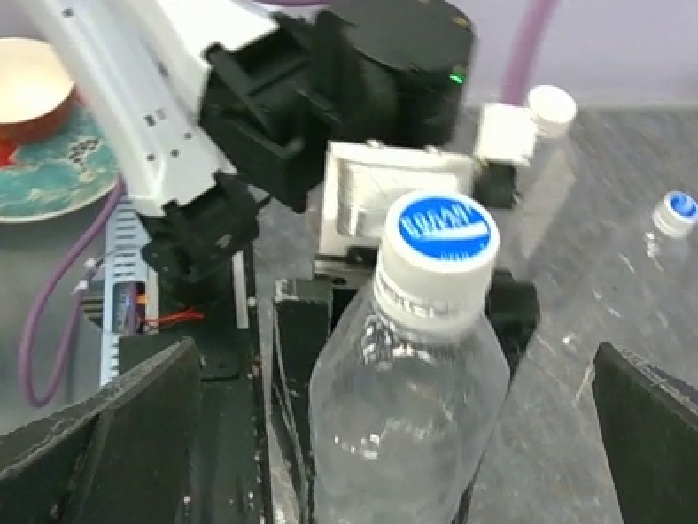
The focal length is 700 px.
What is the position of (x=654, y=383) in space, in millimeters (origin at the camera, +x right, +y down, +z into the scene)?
(52, 21, 113)

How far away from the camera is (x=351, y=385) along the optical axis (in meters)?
0.20

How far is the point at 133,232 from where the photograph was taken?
2.308 ft

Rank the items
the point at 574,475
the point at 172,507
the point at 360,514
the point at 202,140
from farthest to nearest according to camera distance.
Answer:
the point at 574,475
the point at 202,140
the point at 360,514
the point at 172,507

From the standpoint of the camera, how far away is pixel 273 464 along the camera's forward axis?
0.59 meters

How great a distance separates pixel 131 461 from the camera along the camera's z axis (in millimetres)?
114

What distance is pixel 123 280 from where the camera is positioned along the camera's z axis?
0.67 metres

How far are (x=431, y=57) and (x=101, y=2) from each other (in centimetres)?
29.7

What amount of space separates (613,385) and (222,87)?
27.1 cm

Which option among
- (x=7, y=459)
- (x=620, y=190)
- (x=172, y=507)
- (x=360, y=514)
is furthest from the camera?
(x=620, y=190)

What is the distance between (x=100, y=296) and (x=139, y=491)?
57.7cm

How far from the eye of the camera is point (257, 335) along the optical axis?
0.66 meters

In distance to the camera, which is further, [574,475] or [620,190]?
[620,190]

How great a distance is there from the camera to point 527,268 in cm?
73.3

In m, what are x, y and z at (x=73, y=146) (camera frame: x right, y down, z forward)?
(-0.282, -0.119, 0.737)

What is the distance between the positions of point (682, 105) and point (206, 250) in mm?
720

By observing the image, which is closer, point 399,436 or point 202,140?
point 399,436

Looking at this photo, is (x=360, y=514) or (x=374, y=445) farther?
(x=360, y=514)

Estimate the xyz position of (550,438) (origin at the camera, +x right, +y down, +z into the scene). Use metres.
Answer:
(0.187, 0.164, 0.628)

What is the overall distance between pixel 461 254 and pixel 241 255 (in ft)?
1.81

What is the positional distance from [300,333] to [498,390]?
0.08 m

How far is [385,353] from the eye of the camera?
192mm

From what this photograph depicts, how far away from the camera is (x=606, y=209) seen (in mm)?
795
